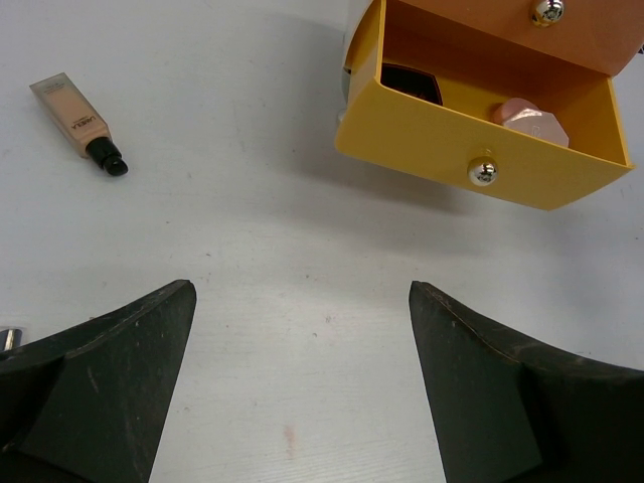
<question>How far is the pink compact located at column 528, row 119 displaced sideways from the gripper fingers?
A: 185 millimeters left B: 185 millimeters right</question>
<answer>B: 185 millimeters right</answer>
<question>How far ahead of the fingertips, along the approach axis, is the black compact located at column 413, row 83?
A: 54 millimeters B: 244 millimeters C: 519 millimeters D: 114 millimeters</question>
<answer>B: 244 millimeters</answer>
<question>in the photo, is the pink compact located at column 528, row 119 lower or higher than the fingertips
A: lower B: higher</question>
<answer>B: higher</answer>
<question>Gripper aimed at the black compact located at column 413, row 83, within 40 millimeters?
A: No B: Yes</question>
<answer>A: No</answer>
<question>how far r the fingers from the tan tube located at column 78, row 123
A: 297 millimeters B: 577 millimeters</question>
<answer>A: 297 millimeters</answer>
